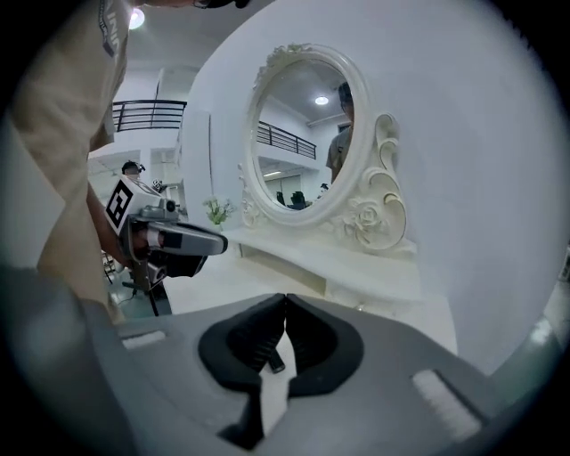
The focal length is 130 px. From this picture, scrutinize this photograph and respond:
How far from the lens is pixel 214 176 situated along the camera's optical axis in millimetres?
1015

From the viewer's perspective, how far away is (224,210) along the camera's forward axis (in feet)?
2.184

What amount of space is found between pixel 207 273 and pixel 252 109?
27.48 inches

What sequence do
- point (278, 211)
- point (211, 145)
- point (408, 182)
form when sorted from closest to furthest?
point (408, 182)
point (278, 211)
point (211, 145)

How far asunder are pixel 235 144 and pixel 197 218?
70.2 cm

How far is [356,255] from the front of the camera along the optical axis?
307 millimetres

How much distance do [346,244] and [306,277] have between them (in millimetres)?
147

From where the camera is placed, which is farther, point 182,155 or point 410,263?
point 182,155

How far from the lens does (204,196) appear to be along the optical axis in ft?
3.382

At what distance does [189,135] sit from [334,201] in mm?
1287

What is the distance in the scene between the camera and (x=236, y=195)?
2.450 ft

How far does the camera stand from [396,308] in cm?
16.9

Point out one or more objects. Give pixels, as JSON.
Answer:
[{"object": "plain white wall", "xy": [481, 134]}]

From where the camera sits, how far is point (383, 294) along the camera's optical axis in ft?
0.559

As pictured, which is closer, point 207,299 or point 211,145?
point 207,299

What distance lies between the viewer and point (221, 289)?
342 millimetres

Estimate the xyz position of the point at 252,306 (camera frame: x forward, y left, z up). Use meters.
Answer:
(0.081, 0.023, -0.055)

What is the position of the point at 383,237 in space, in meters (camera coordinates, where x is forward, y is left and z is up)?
(0.273, -0.225, -0.026)
